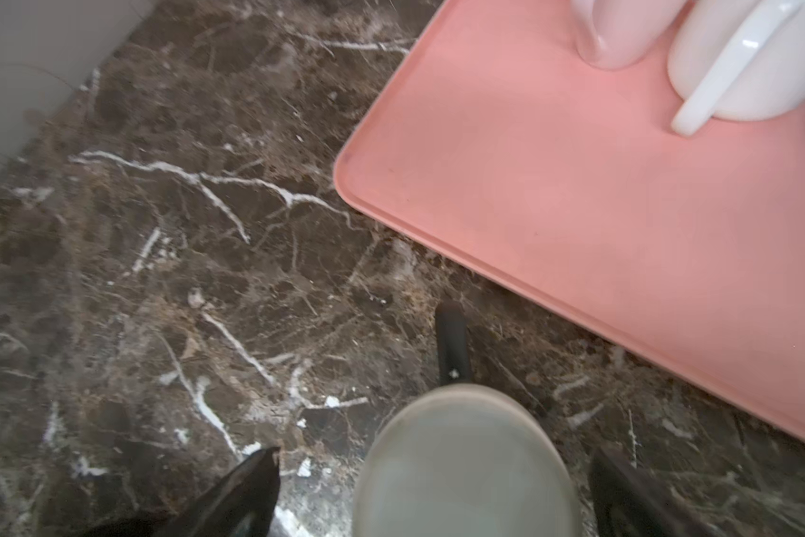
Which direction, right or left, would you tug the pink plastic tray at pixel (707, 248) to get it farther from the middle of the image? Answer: right
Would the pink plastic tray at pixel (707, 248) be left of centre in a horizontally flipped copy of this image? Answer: yes
